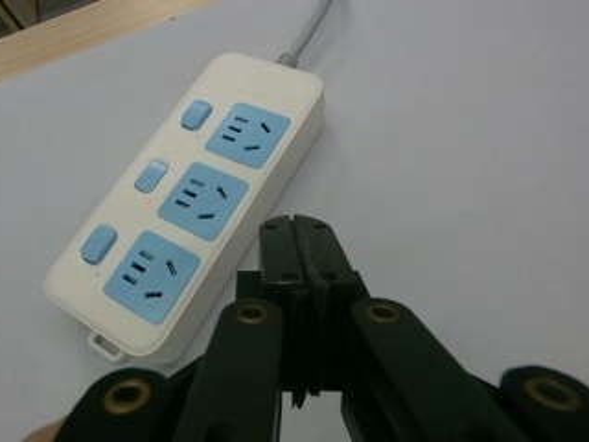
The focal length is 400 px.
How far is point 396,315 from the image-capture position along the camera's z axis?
7.2 cm

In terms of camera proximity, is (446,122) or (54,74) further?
(54,74)

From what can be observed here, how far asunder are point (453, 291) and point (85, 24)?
1.217ft

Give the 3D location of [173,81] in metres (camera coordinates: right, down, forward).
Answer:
(-0.083, -0.095, 0.267)

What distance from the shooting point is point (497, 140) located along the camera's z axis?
22.0 cm

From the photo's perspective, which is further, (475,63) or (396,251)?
(475,63)

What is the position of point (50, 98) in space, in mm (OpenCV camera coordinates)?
(-176, -89, 273)

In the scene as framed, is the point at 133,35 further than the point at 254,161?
Yes

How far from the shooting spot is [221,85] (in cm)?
21.9

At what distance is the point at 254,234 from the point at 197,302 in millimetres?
48

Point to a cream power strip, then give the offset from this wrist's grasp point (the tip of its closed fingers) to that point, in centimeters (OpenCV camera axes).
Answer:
(192,212), offset (-4.7, -1.1, 6.9)

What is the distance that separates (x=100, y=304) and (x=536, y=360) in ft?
0.60

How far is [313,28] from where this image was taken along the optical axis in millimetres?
247

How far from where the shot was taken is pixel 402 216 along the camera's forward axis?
8.06 inches

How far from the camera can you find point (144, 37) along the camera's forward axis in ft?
0.96

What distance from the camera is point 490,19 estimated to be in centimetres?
26.1

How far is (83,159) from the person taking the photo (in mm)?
244

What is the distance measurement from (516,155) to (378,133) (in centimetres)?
7.0
